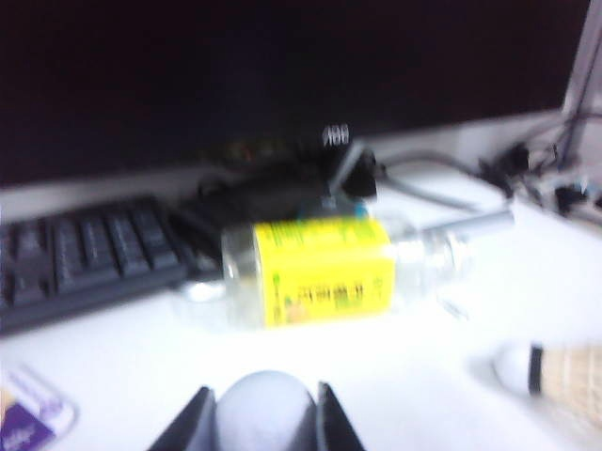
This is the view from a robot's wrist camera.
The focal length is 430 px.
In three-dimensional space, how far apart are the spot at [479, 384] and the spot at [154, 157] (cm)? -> around 25.0 cm
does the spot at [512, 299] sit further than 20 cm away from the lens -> yes
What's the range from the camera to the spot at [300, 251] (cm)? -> around 25.9 cm
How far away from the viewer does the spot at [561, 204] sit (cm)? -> around 50.6 cm
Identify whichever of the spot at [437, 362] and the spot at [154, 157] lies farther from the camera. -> the spot at [154, 157]
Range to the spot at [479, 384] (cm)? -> around 24.2 cm
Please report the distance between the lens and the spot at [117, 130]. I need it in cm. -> around 27.7 cm
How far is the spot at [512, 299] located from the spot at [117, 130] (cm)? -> around 29.6 cm
